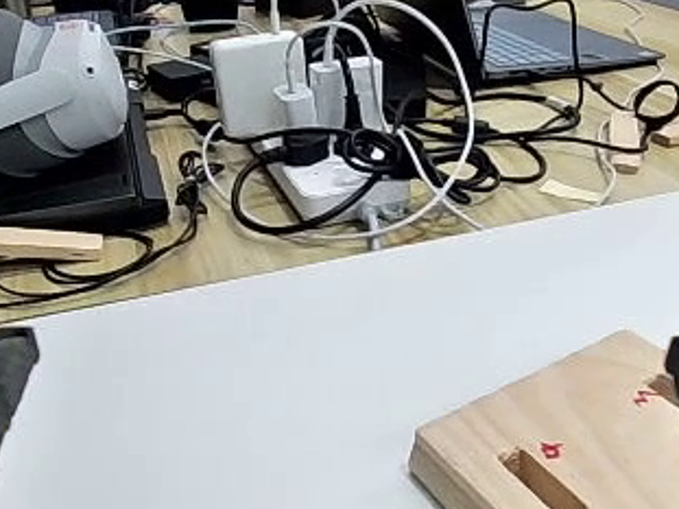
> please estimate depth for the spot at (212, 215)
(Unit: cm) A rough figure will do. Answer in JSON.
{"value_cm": 52}
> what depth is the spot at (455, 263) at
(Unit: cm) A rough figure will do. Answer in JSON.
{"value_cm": 44}
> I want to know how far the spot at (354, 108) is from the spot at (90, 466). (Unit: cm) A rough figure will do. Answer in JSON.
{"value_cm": 34}
